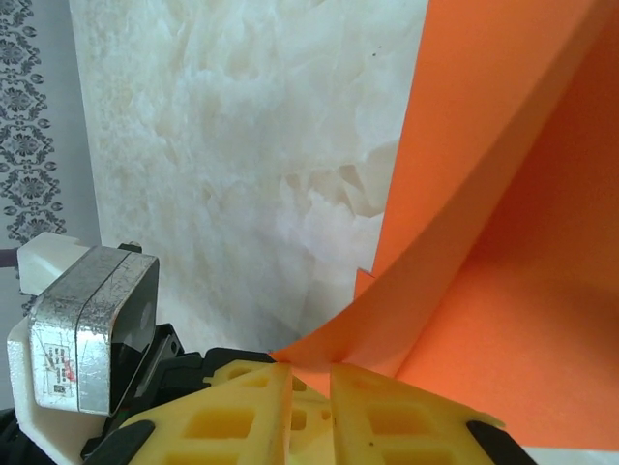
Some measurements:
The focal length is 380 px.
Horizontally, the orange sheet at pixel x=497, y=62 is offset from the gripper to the right.
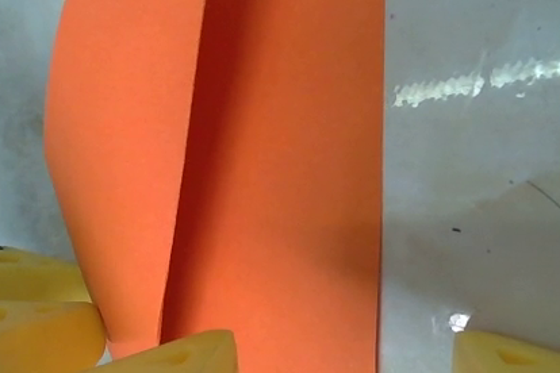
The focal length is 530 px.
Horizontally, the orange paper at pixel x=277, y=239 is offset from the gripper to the left.
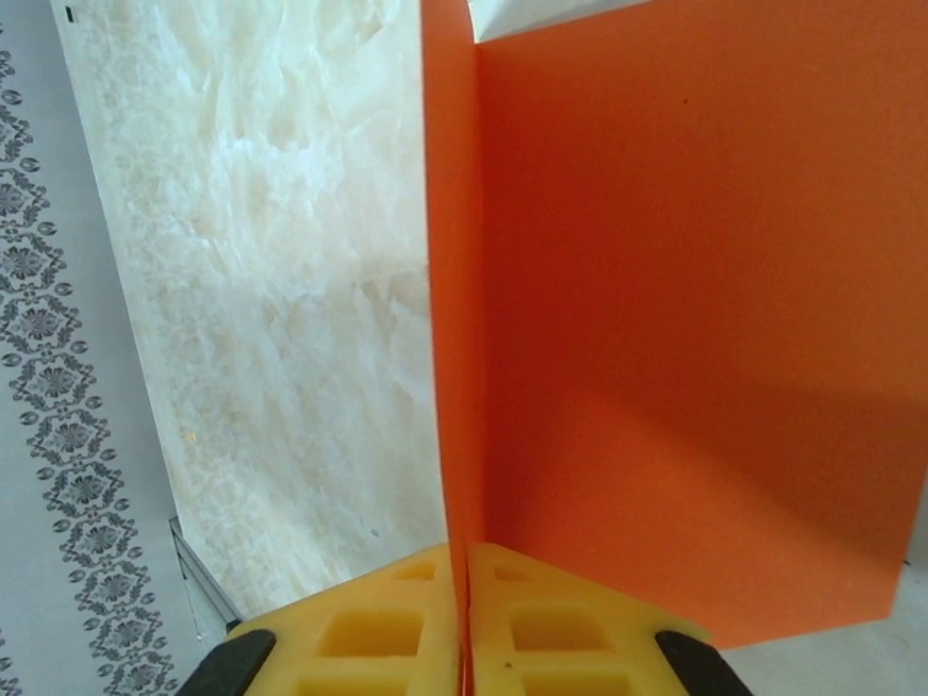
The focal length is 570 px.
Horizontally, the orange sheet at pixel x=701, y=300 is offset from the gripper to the right.
